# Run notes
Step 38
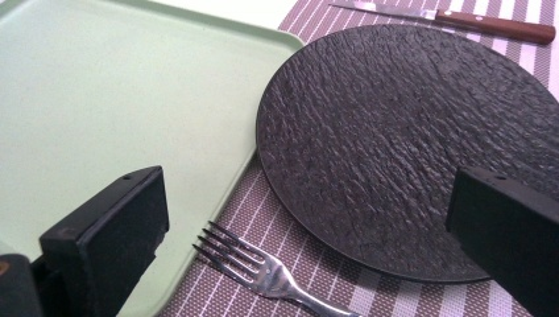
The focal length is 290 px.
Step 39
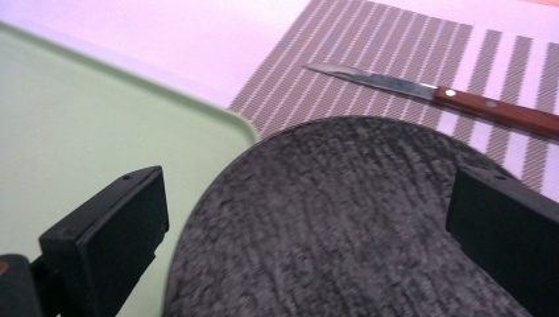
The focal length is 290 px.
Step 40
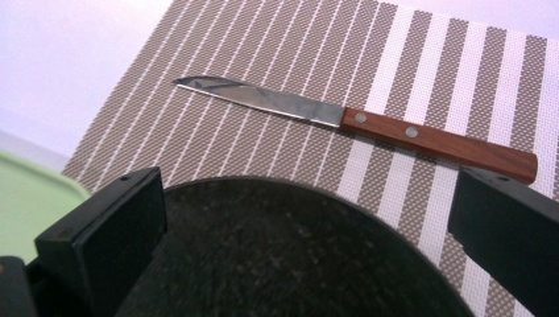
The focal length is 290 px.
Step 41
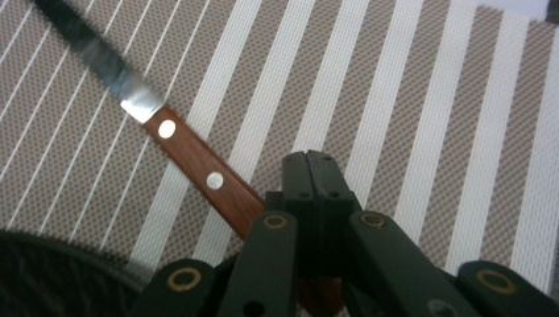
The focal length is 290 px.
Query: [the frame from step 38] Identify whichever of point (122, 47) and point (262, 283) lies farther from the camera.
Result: point (122, 47)
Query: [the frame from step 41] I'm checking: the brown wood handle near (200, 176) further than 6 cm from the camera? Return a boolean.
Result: true
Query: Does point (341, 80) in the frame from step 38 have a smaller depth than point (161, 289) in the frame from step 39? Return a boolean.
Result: false
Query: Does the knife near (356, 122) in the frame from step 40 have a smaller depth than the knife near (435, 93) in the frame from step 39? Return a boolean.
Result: true
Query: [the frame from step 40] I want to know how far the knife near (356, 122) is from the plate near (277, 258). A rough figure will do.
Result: 8 cm
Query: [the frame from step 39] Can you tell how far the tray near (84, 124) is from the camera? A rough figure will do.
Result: 24 cm
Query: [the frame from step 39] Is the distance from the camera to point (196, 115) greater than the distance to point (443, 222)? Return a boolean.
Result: true
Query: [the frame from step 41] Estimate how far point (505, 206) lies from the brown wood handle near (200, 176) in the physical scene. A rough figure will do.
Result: 12 cm
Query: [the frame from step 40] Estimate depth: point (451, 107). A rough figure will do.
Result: 16 cm
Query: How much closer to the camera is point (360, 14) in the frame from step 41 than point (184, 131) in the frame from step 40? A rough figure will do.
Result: 4 cm
